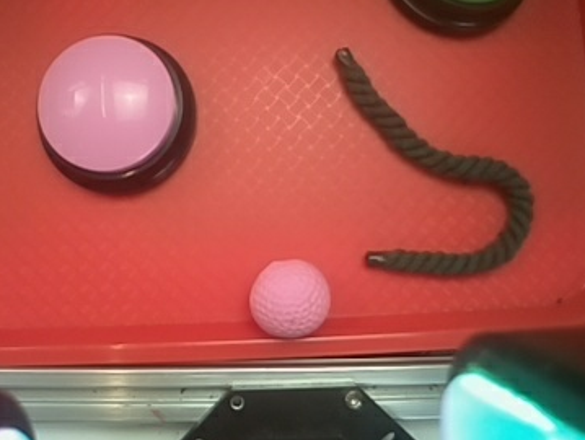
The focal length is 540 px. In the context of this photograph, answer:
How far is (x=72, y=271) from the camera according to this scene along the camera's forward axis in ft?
0.955

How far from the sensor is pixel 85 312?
0.290 metres

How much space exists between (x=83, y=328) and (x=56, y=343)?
0.66 inches

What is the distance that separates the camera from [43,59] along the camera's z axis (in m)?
0.301

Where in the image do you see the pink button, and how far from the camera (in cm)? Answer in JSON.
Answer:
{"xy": [111, 108], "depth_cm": 27.2}

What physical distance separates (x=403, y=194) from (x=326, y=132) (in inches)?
2.19

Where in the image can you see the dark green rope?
[444,165]

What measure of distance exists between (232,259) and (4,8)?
0.202 m

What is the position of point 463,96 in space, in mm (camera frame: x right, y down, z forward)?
(99, -71, 318)

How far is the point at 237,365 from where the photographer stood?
0.289 meters

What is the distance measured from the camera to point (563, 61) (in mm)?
327

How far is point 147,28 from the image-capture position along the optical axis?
30.7cm

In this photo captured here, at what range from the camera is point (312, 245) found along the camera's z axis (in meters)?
0.304

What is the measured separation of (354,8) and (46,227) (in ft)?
0.714

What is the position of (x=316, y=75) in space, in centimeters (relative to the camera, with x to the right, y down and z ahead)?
(1.4, -8.3, 31.2)

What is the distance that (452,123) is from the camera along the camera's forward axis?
1.038 ft
